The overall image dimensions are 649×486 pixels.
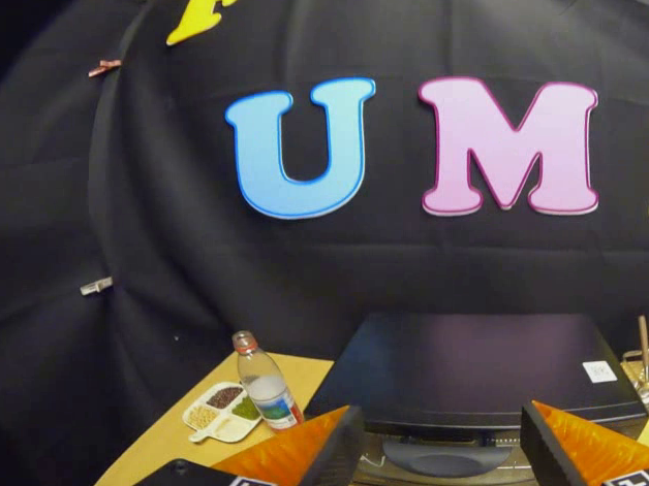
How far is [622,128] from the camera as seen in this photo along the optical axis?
45.5 centimetres

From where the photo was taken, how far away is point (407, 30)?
56.7 cm

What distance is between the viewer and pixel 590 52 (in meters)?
0.442

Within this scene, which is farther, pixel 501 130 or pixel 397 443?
pixel 501 130

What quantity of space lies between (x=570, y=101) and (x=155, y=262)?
3.409 feet

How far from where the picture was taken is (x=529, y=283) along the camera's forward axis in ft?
1.930

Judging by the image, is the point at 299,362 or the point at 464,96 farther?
the point at 299,362

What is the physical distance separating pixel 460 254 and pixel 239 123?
591 millimetres

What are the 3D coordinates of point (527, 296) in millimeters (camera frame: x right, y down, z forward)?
(410, 126, 594)

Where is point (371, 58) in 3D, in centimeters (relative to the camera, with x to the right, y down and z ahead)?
(5.8, -43.7, 60.3)

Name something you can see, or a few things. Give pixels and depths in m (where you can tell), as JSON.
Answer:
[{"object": "water bottle", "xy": [267, 387]}, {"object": "black oven", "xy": [477, 368], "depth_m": 0.298}, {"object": "clear holder", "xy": [648, 379]}]

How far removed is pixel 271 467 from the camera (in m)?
0.091

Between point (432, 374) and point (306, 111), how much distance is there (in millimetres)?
609

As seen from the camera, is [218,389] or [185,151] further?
[185,151]

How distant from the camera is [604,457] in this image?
5.7cm

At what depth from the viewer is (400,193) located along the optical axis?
63.9cm

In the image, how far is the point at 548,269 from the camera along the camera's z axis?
57.0 cm

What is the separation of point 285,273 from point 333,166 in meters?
0.283
